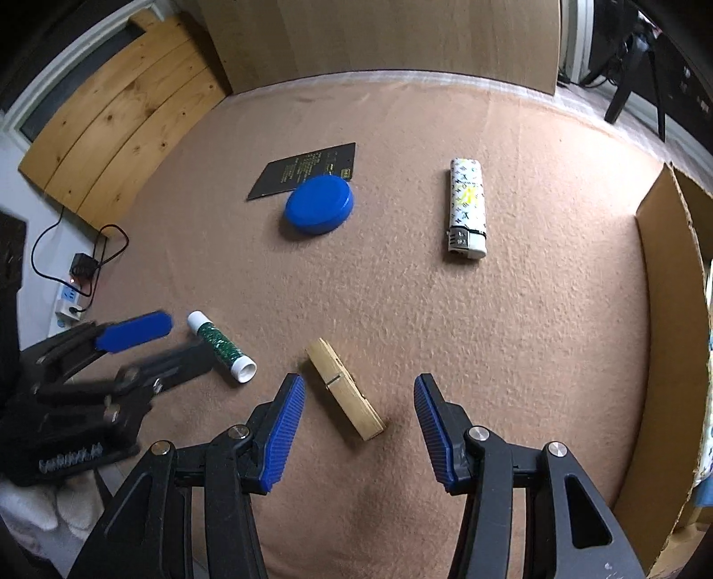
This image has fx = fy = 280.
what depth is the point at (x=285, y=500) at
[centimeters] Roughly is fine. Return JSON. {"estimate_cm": 13}
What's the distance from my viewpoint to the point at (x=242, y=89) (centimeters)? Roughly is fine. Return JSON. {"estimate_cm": 37}
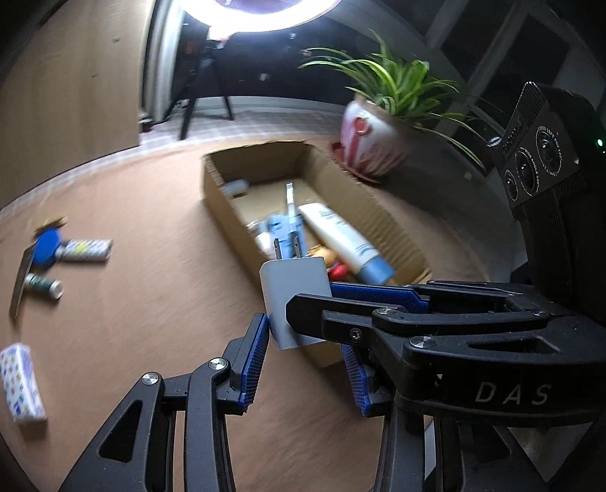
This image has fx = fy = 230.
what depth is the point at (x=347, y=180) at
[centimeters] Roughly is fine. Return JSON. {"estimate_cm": 31}
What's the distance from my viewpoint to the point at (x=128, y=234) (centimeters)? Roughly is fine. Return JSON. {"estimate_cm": 21}
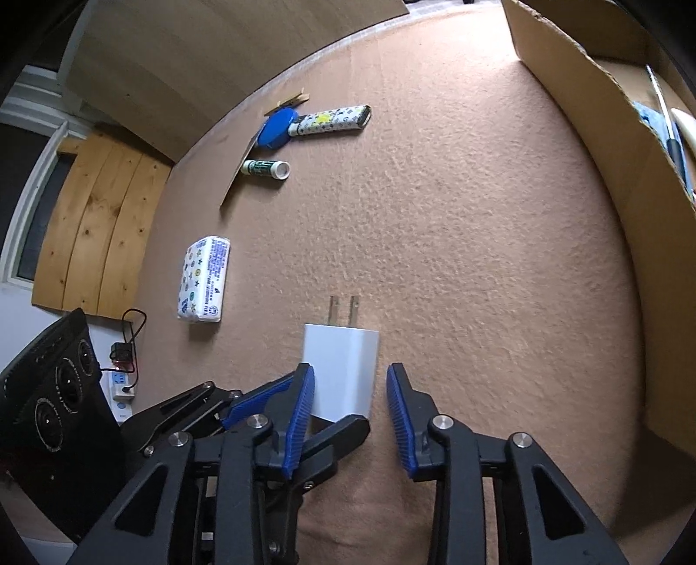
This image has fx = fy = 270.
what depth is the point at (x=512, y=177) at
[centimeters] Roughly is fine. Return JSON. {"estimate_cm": 11}
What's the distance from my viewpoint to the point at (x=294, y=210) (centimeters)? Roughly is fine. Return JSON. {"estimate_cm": 19}
